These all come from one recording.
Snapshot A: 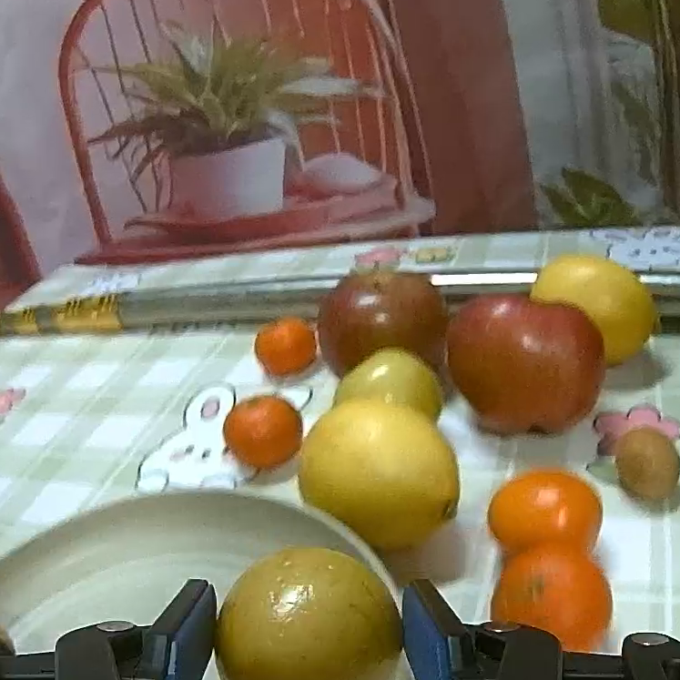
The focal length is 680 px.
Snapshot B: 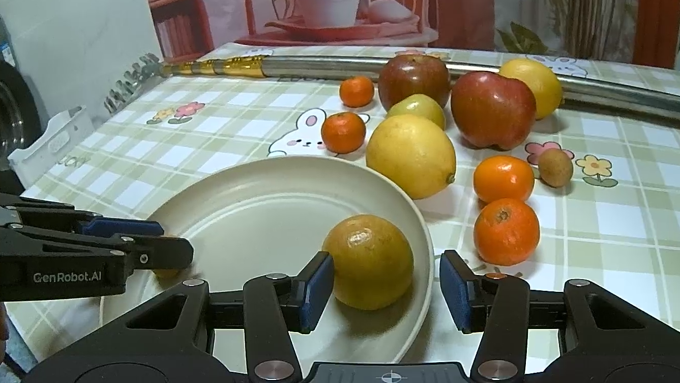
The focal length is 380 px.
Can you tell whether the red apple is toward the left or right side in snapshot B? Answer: right
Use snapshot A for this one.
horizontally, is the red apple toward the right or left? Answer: right
